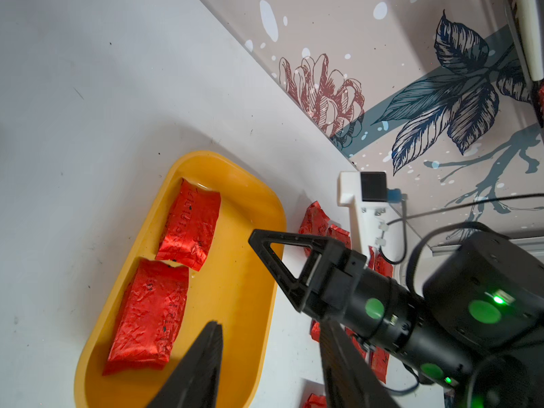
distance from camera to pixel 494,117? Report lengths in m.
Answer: Maybe 0.485 meters.
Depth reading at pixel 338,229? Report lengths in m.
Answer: Maybe 0.477 meters.
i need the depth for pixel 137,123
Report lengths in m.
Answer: 0.284 meters.
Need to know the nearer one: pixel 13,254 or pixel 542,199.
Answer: Pixel 13,254 is nearer the lens.
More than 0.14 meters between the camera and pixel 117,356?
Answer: Yes
